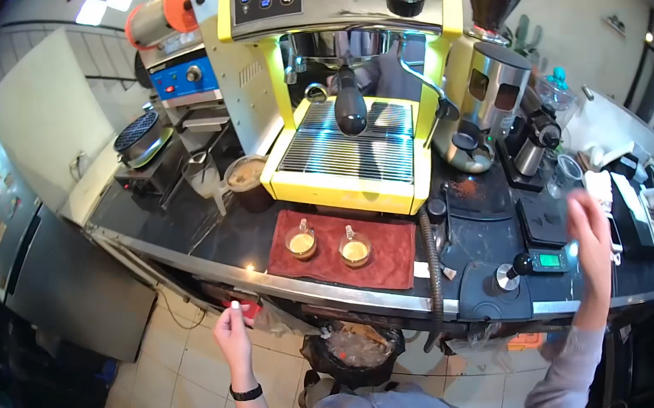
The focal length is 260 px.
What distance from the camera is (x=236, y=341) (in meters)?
0.342

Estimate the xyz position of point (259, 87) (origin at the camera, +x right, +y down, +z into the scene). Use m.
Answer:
(-0.175, -0.300, 0.592)

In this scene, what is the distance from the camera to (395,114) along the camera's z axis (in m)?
0.558

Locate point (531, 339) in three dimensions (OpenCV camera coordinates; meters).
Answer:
(0.936, 0.611, 0.756)

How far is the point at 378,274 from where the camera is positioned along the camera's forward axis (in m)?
0.453

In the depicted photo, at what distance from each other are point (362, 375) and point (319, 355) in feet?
0.685

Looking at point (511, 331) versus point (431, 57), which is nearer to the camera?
point (431, 57)

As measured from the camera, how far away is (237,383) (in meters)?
0.319

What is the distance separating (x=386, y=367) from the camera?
887mm

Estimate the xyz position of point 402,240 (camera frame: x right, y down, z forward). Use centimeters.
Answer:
(15.0, 7.1, 48.7)

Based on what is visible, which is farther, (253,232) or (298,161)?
(253,232)

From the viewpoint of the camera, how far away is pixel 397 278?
44.0 centimetres

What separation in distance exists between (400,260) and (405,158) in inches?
7.63

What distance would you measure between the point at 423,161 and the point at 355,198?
0.149 m

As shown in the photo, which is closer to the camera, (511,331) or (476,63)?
(476,63)

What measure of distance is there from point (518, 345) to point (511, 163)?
837mm

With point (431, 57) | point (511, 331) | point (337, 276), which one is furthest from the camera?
point (511, 331)

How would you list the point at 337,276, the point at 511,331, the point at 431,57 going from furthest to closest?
the point at 511,331 → the point at 337,276 → the point at 431,57

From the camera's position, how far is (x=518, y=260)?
0.346m

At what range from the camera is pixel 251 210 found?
58.5cm

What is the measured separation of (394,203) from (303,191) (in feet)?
0.530

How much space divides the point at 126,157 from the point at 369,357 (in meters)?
1.073

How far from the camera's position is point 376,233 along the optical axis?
0.507m
